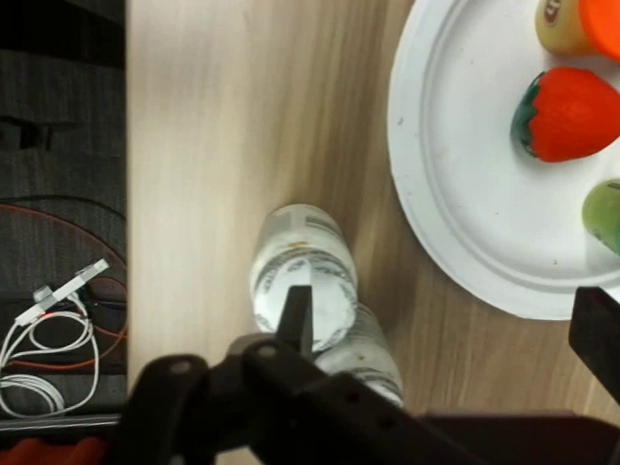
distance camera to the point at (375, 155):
255 mm
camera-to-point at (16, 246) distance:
1361 mm
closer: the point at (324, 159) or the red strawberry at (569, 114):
the red strawberry at (569, 114)
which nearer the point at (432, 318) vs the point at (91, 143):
the point at (432, 318)
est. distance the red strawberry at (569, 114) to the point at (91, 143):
1285 mm
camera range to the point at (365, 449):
78 mm
